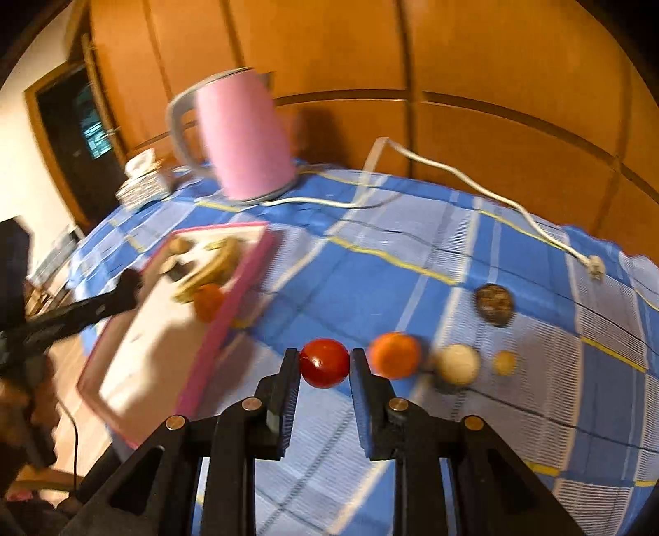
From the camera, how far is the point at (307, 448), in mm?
165

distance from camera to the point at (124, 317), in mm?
269

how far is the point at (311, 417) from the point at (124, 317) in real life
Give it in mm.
288

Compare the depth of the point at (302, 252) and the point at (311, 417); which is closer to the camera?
point at (311, 417)

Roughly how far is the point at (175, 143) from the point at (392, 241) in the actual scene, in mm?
398

